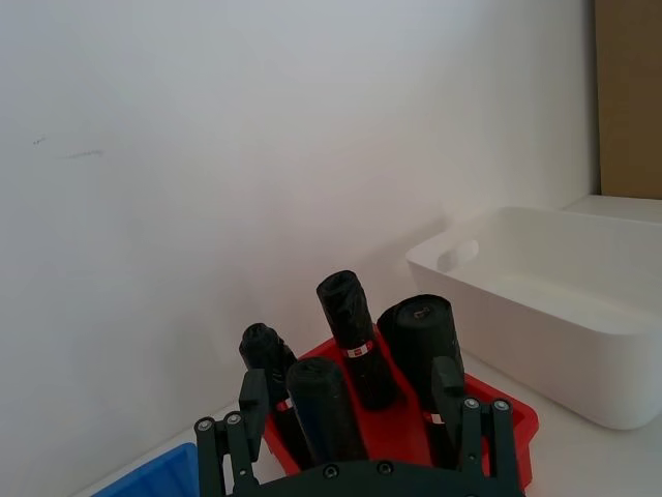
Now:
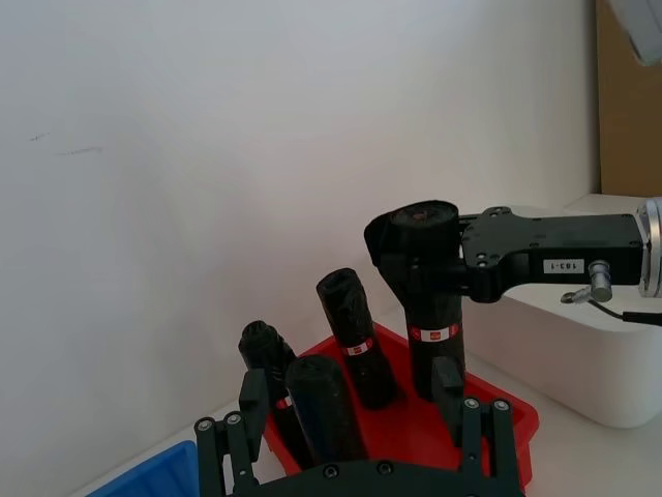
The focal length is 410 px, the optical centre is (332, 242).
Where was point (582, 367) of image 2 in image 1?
[581, 368]
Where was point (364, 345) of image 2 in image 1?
[364, 347]
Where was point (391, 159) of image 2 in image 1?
[391, 162]
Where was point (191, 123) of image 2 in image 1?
[192, 126]
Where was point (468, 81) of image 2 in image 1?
[467, 83]
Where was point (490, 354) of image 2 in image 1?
[490, 356]
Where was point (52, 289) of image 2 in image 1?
[54, 291]
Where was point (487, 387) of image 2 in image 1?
[487, 389]
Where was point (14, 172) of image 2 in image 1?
[17, 175]
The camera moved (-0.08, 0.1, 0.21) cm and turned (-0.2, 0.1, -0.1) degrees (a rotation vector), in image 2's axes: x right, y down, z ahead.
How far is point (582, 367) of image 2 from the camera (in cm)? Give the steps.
Match in image 1: (581, 368)
Lens distortion: small
Without the rotation = (581, 368) rotated by (0.2, -0.1, 0.1) degrees = (580, 367)
Shift in x = 580 - 582 = -2 px, too small to triangulate
Estimated depth ≈ 33.8 cm
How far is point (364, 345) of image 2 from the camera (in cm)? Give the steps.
Match in image 1: (364, 347)
Lens distortion: small
Without the rotation = (364, 347) rotated by (0.2, -0.1, 0.1) degrees = (363, 346)
Shift in x = 363 - 364 = -1 px, too small to triangulate
Estimated depth ≈ 41.6 cm
